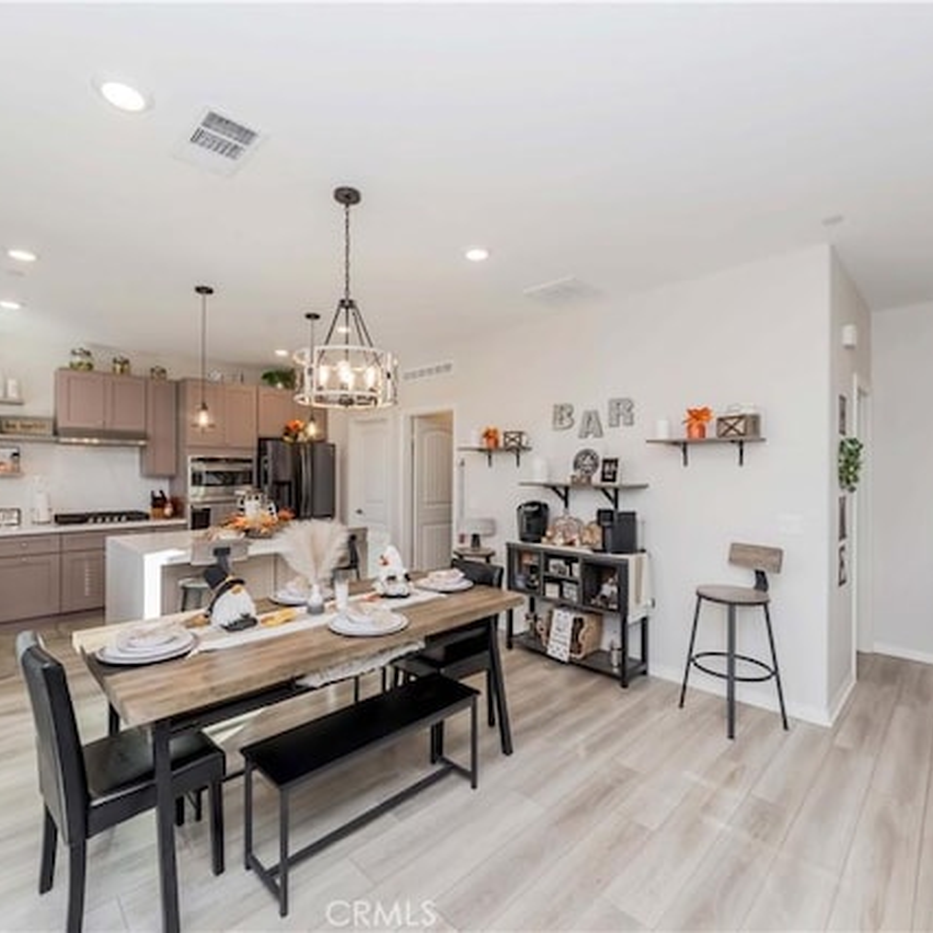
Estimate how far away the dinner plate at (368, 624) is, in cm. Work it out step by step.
Edges: (327, 625), (408, 623)
True size ≈ 31.5 cm
Apparent size = √((408 − 327)² + (625 − 623)²) = 81 px
Focal length ≈ 560 px
Distance = focal length × true size / apparent size = 560 × 31.5 / 81 = 217.8 cm
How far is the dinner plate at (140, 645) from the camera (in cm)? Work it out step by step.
Edges: (95, 656), (197, 642)
True size ≈ 34.4 cm
Apparent size = √((197 − 95)² + (656 − 642)²) = 103 px
Distance = focal length × true size / apparent size = 560 × 34.4 / 103 = 187.0 cm
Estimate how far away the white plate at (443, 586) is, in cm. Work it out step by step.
Edges: (415, 586), (472, 587)
True size ≈ 29.4 cm
Apparent size = √((472 − 415)² + (587 − 586)²) = 57 px
Distance = focal length × true size / apparent size = 560 × 29.4 / 57 = 288.8 cm
